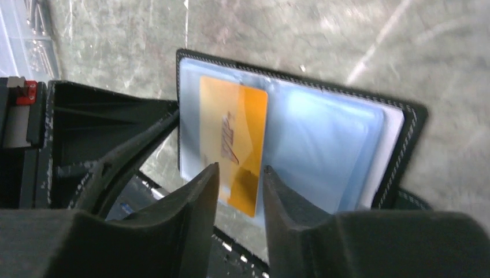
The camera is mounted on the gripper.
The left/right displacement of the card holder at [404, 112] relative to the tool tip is 7 cm to the right.
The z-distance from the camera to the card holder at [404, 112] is 11 cm.
